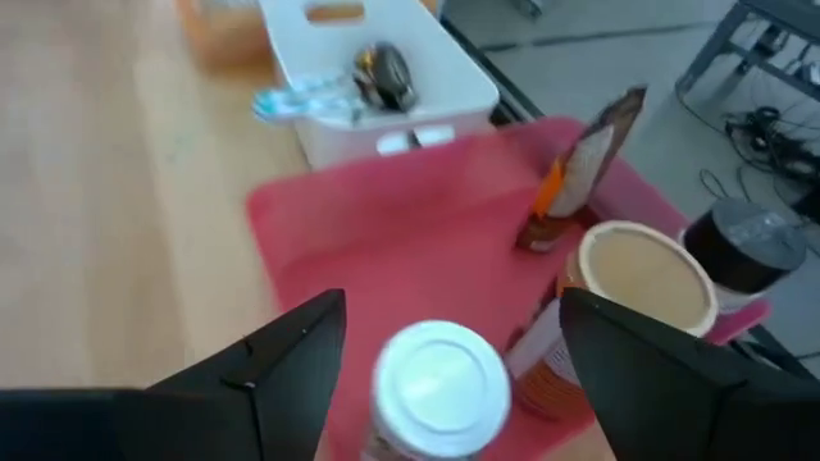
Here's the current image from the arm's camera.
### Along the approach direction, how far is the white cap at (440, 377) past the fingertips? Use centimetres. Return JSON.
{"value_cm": 1.5}

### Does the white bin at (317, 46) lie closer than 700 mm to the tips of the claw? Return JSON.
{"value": true}

